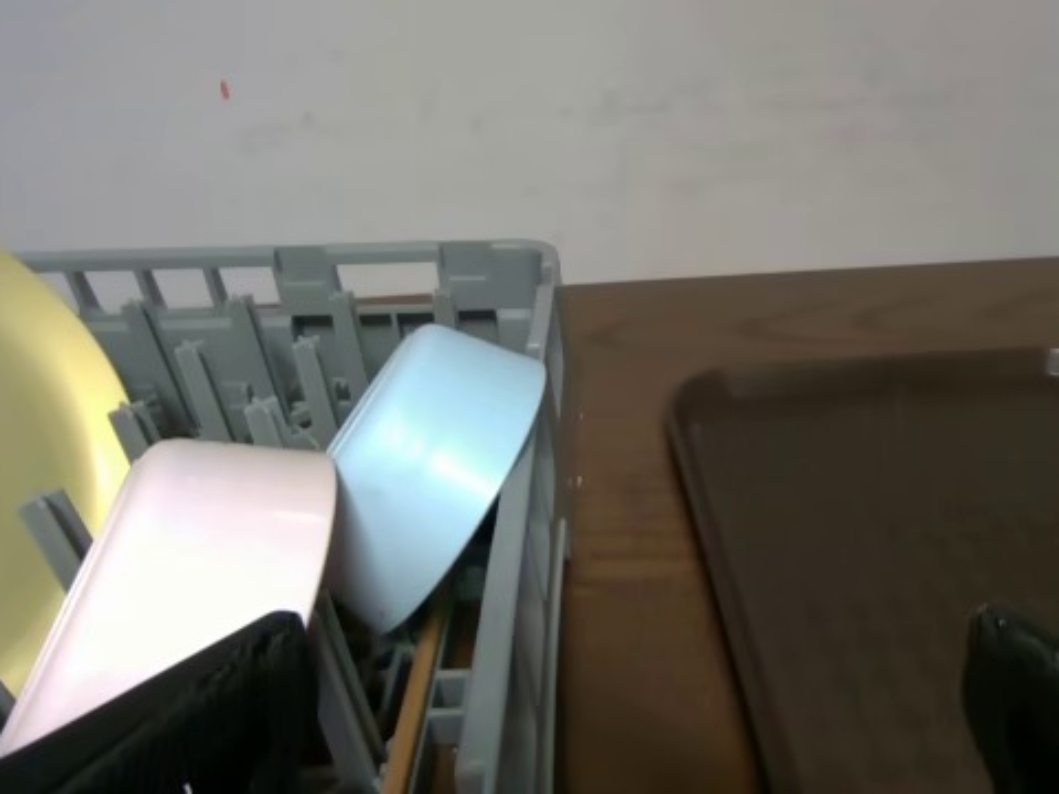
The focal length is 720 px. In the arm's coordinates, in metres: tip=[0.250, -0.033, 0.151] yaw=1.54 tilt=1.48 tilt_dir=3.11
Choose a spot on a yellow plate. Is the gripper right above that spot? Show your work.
Yellow plate: at (20, 387)
Where the gripper would land: below the picture
Error right in the picture: about -0.245 m
Error up in the picture: about 0.182 m
Picture right, in the arm's axes = (cos(yaw), sin(yaw)) = (cos(1.54), sin(1.54)) = (0.031, 1.000)
Picture up, in the arm's axes = (-sin(yaw), cos(yaw)) = (-1.000, 0.031)
Move = error right * picture right + error up * picture up = -0.245 * (0.031, 1.000) + 0.182 * (-1.000, 0.031) = (-0.190, -0.239) m
New position = tip + move = (0.250, -0.033) + (-0.190, -0.239) = (0.060, -0.272) m
Length of the move = sqrt((-0.190)^2 + (-0.239)^2) = 0.305 m
Lined up (within 0.02 m)? 0.305 >= 0.02, so no
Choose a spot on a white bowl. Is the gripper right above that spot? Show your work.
White bowl: at (422, 451)
Where the gripper would land: below the picture
Error right in the picture: about -0.066 m
Error up in the picture: about 0.122 m
Picture right, in the arm's axes = (cos(yaw), sin(yaw)) = (cos(1.54), sin(1.54)) = (0.031, 1.000)
Picture up, in the arm's axes = (-sin(yaw), cos(yaw)) = (-1.000, 0.031)
Move = error right * picture right + error up * picture up = -0.066 * (0.031, 1.000) + 0.122 * (-1.000, 0.031) = (-0.124, -0.062) m
New position = tip + move = (0.250, -0.033) + (-0.124, -0.062) = (0.126, -0.095) m
Length of the move = sqrt((-0.124)^2 + (-0.062)^2) = 0.139 m
Lined up (within 0.02 m)? 0.139 >= 0.02, so no
